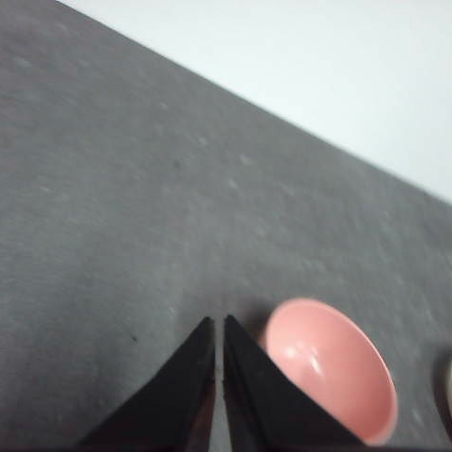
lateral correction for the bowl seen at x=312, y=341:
Right.
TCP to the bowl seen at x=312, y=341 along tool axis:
22 centimeters.
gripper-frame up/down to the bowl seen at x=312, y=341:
Down 16 centimeters.
